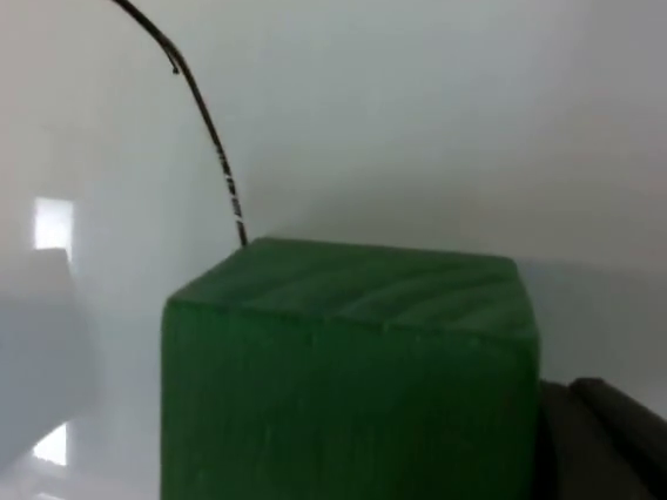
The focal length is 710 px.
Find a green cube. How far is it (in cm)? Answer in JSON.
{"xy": [336, 371], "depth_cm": 9.9}
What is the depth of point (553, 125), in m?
0.132
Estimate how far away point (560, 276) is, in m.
0.135
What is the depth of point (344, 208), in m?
0.144
